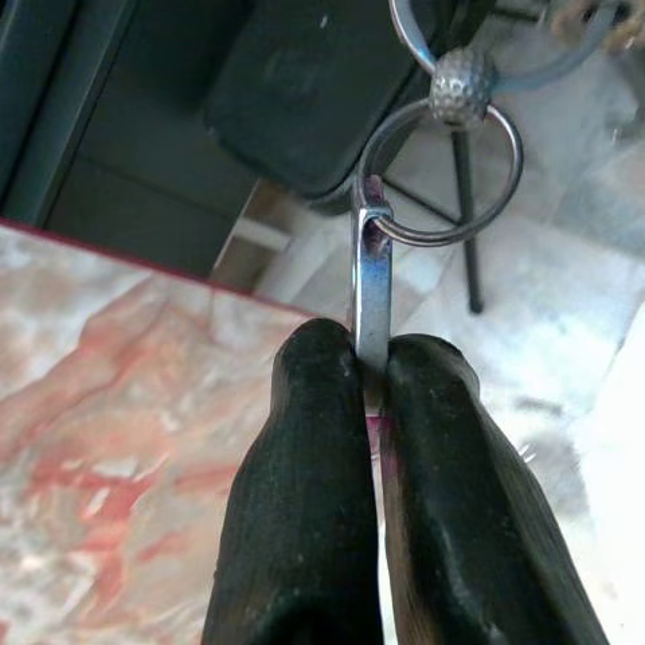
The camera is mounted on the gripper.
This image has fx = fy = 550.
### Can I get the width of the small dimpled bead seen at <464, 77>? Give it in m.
Somewhere near 0.01 metres.

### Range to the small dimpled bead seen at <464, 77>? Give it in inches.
Depth: 4 inches.

